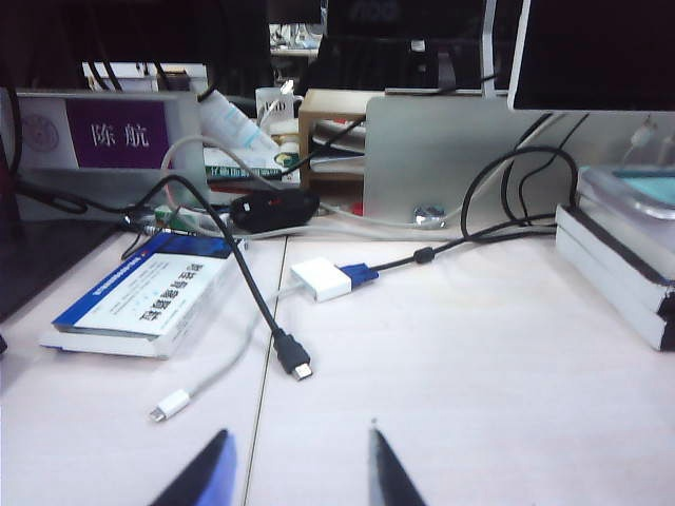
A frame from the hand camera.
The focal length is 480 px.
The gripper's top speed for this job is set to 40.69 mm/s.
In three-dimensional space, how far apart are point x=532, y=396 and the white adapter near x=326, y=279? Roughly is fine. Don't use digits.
Twenty-one centimetres
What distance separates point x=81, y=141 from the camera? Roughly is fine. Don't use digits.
Fifty-three centimetres
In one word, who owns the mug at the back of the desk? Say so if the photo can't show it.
Unknown
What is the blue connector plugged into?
The white adapter
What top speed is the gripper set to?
The gripper's top speed is set to 40.69 mm/s.
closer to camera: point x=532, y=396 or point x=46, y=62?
Point x=532, y=396
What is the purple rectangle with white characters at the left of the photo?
It is a sign or name plate with Chinese characters on it.
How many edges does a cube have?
A cube has twelve edges.
